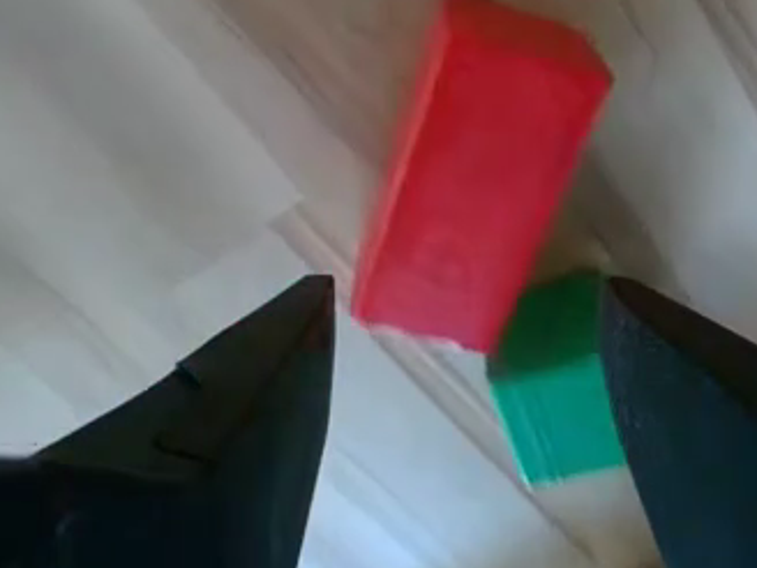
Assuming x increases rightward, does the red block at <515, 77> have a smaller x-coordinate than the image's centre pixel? No.
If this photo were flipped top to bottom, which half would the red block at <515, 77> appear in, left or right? Right.
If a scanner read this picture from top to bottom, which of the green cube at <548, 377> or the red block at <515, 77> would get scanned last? The green cube.
